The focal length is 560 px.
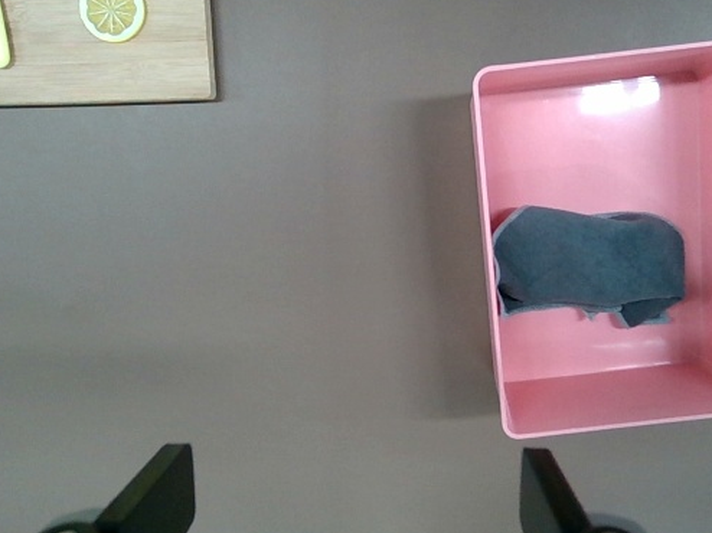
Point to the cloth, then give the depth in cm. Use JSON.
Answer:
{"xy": [587, 262], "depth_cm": 51.1}

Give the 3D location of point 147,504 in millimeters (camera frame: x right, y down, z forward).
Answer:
(-46, 53, 127)

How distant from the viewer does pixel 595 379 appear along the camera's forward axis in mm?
560

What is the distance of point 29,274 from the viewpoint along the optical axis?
0.605 meters

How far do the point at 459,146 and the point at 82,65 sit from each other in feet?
1.213

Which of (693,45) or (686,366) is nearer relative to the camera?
(693,45)

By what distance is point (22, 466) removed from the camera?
0.652 metres

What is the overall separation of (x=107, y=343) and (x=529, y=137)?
19.19 inches

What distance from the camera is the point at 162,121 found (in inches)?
22.11

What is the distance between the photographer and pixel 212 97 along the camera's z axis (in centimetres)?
54.4

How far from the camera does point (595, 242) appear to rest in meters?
0.506

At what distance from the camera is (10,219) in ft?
1.953

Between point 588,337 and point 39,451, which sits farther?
point 39,451

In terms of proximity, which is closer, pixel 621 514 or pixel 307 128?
pixel 307 128

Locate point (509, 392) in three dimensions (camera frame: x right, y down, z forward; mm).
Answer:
(158, 129, 564)

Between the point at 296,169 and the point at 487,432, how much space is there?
13.62 inches

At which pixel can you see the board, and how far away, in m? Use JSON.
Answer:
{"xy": [78, 66], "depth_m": 0.549}

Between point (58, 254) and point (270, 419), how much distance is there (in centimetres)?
28.0

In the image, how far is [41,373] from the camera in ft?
2.058
